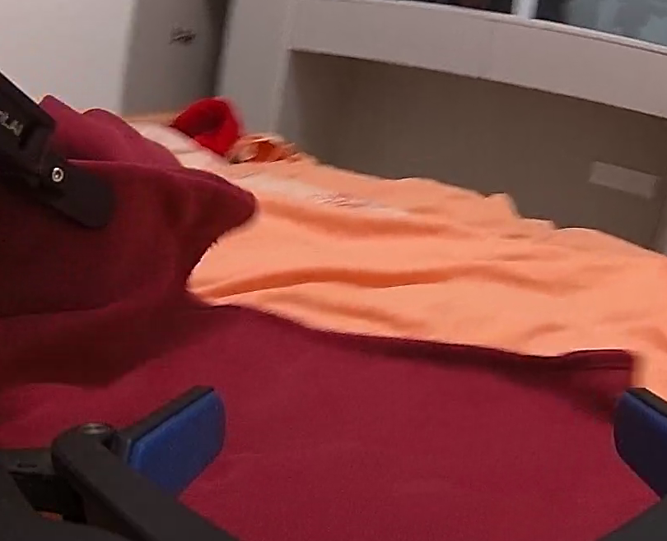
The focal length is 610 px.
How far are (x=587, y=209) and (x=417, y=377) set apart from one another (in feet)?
6.795

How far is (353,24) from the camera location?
1901 mm

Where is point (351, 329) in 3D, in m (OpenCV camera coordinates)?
(0.012, 0.042, 0.435)

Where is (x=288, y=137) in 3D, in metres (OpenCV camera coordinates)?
(-0.171, -0.486, 2.196)

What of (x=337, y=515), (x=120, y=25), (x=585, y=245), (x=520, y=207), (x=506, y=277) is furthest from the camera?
(x=520, y=207)

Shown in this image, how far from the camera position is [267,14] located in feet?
6.640

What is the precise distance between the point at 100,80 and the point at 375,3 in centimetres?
101.7

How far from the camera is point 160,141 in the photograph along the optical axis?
1.144 metres

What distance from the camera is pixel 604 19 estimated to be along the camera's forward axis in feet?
7.370

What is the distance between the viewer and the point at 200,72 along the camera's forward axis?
7.952 feet

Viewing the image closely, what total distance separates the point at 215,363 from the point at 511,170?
214.4cm

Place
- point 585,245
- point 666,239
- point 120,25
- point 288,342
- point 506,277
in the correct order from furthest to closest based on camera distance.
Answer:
point 120,25, point 666,239, point 585,245, point 506,277, point 288,342

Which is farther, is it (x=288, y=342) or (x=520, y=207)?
(x=520, y=207)

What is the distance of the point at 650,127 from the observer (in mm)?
1993

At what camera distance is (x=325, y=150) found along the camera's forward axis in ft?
8.020

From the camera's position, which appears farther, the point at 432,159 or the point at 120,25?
the point at 432,159

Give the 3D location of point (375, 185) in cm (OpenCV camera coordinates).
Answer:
(9.0, -18.3, 129.6)

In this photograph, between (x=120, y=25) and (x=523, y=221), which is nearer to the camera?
(x=523, y=221)

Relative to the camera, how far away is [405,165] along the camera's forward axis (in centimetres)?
246.0

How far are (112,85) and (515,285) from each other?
6.351 feet

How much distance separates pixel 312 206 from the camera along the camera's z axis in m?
0.680

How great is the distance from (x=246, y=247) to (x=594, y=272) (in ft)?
1.134

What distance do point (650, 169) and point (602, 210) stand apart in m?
0.249
